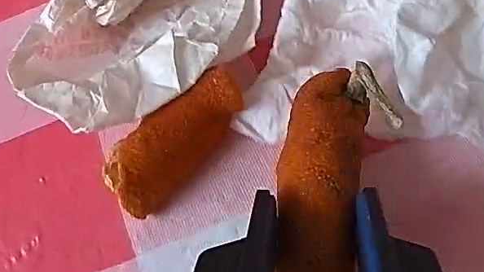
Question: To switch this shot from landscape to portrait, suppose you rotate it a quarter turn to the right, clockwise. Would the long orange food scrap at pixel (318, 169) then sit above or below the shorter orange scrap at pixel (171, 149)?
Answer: Below.

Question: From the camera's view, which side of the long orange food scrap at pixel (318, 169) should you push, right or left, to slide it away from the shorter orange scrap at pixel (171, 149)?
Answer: Left.

